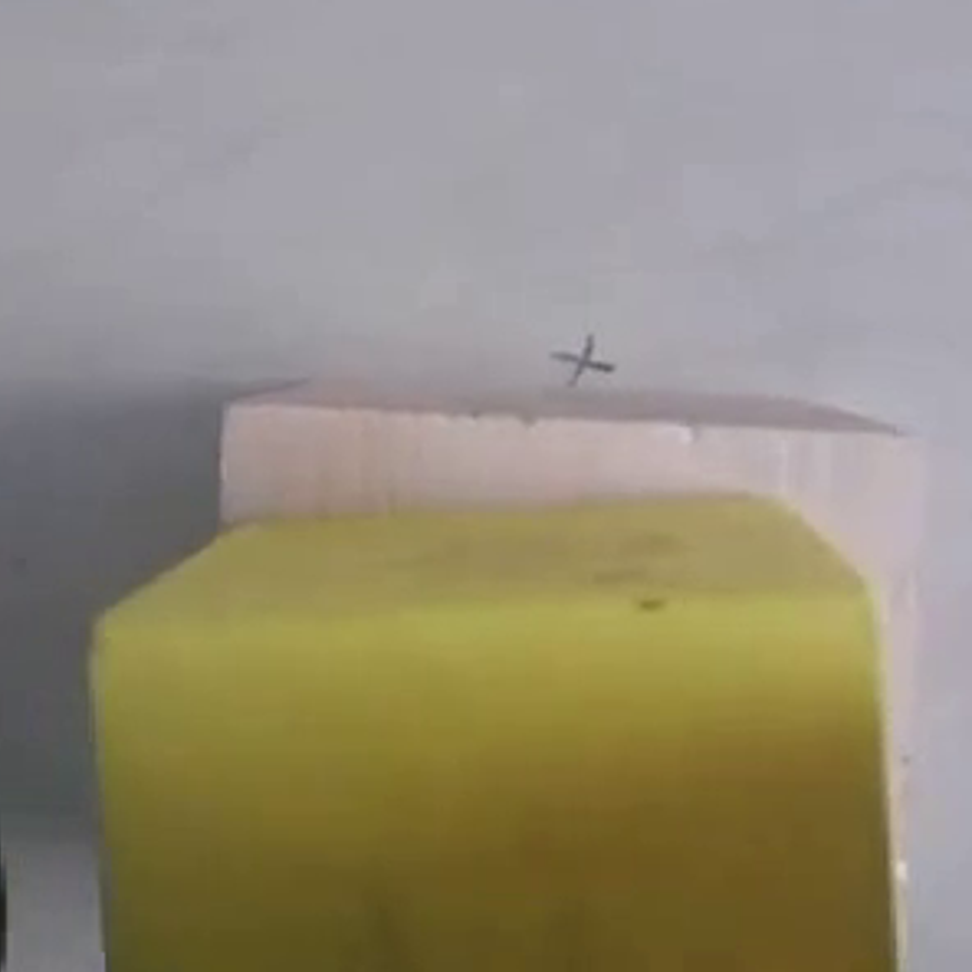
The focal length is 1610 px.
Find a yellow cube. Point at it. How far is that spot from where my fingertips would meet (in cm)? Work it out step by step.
Where the fingertips would meet: pixel (540, 819), depth ≈ 12.0 cm
Yellow cube: pixel (500, 855), depth ≈ 11.7 cm
Ahead = object depth − fingertip depth = 11.7 − 12.0 = -0.3 cm
Right of the fingertips ≈ -0.3 cm
Down from the fingertips ≈ 0.2 cm
Total distance = √(ahead² + right² + down²) = √((-0.3)² + (-0.3)² + 0.2²) = 0.5 cm
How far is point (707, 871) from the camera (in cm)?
11.7
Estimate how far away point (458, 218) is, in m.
0.258
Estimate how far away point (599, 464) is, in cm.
17.9
